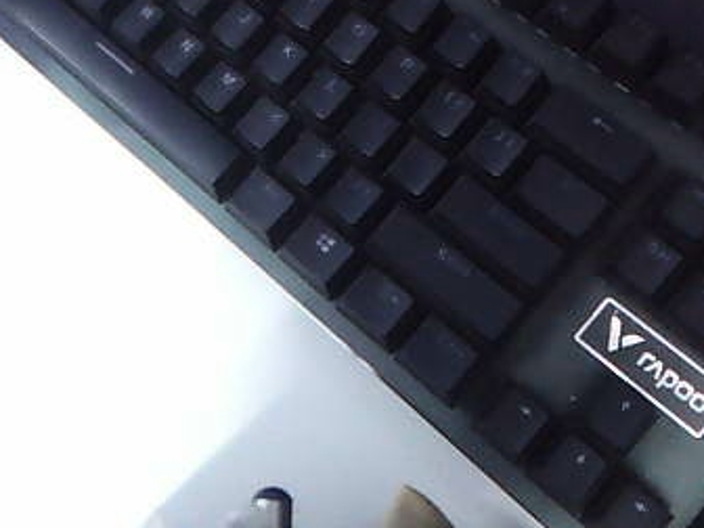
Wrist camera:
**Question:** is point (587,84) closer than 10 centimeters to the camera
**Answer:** no

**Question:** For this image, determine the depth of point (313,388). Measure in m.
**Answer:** 0.320 meters

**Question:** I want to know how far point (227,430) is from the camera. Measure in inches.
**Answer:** 12.6 inches

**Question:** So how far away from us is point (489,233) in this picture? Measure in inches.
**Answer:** 11.0 inches

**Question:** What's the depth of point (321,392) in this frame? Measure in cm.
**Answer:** 32.0 centimeters

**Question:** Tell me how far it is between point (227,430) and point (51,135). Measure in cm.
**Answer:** 12.5 centimeters

